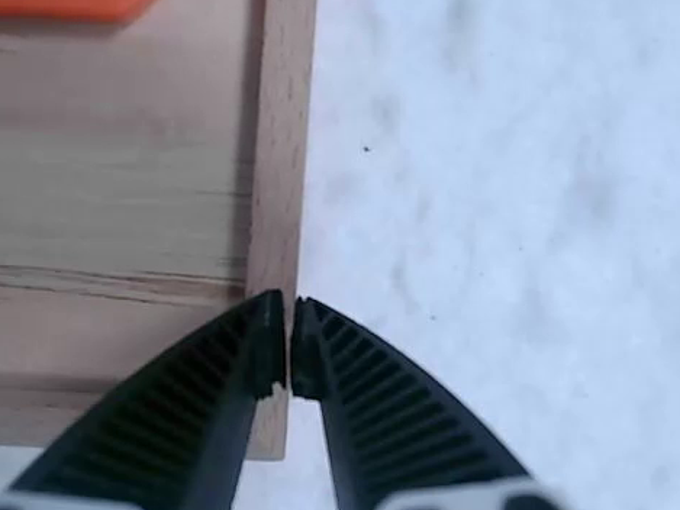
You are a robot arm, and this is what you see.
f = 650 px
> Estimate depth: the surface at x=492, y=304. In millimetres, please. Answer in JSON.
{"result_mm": 141}
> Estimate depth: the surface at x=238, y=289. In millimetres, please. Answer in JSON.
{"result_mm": 133}
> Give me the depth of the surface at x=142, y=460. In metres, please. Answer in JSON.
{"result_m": 0.087}
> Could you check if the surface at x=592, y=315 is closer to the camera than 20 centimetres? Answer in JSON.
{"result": true}
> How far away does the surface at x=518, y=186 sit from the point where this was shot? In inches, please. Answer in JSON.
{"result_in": 5.4}
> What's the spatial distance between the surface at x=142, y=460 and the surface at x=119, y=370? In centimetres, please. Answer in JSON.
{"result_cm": 5.3}
